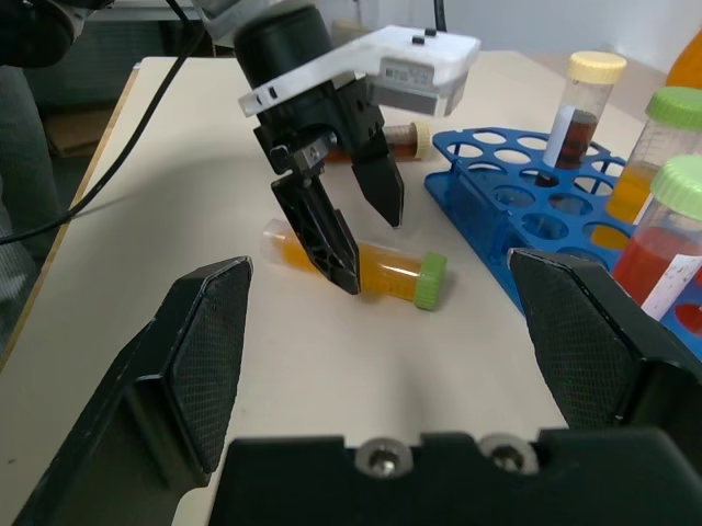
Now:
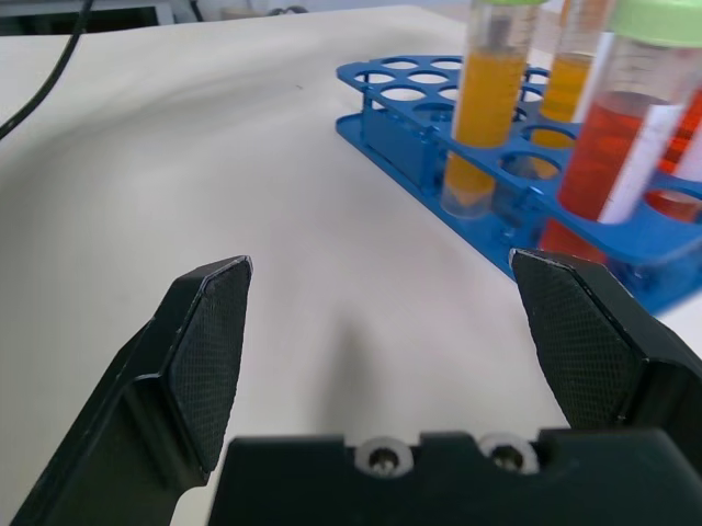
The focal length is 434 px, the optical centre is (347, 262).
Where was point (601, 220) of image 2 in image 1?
hidden
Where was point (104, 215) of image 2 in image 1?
[232, 239]
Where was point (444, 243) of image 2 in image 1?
[500, 309]
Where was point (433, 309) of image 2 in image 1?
[479, 367]
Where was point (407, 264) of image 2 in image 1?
[465, 323]
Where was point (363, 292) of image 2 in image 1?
[425, 341]
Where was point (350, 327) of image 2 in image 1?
[411, 369]
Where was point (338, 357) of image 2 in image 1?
[398, 392]
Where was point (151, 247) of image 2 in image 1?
[266, 273]
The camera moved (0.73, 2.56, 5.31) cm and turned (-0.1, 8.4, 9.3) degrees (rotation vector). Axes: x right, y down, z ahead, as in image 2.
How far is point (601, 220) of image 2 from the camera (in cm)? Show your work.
Same point in image 1: hidden, so can't triangulate
Depth: about 15.5 cm
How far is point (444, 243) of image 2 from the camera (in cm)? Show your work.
Same point in image 1: (500, 309)
Lens distortion: small
Without the rotation = (500, 309) rotated by (0.1, -8.4, -9.3) degrees = (437, 287)
Parallax in y = 287 - 243 = 44 px
Pixels from centre = 287 - 262 = 25 px
Depth = (focal length * move down - pixels from centre * move ahead) / parallax = (434 * 2.56 - 25 * 5.31) / 44 = (1111.04 - 132.75) / 44 = 978.29 / 44 = 22.2 cm
